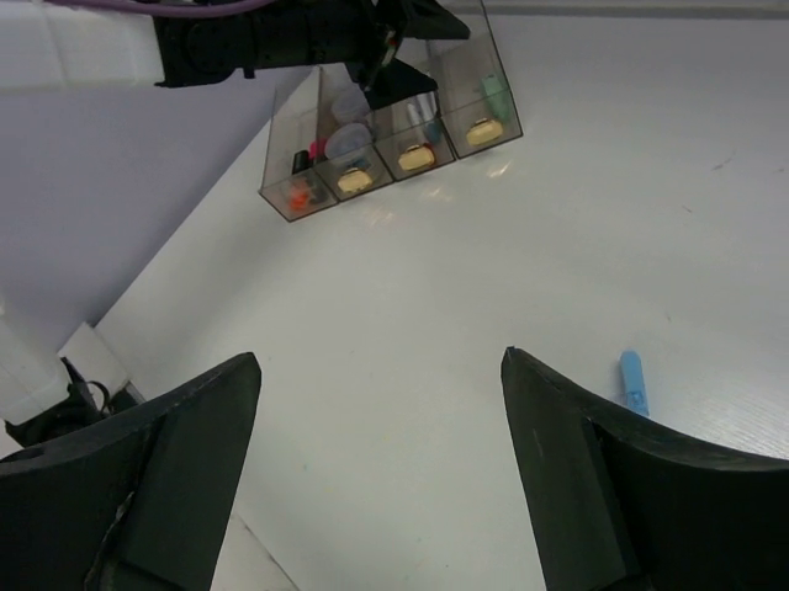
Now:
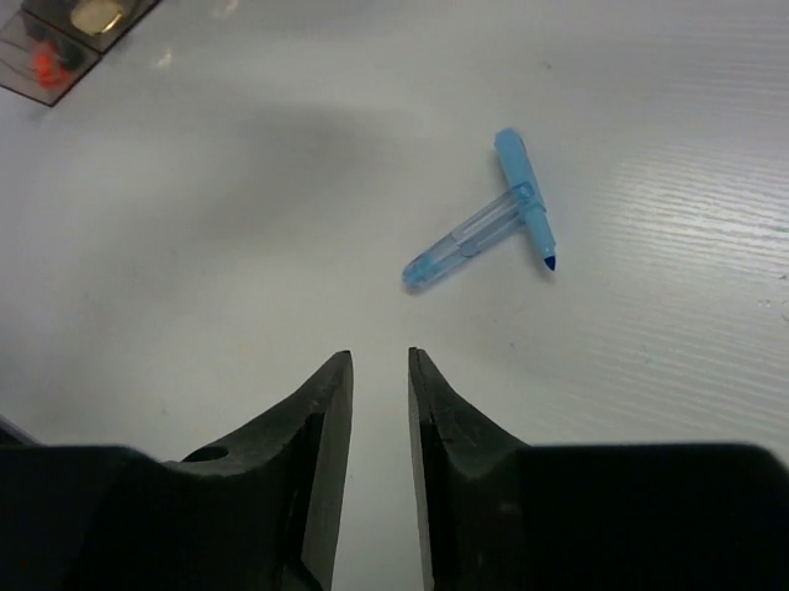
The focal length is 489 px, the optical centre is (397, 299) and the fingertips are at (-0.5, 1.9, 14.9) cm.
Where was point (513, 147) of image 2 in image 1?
[633, 363]
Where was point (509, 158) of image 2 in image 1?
[629, 371]
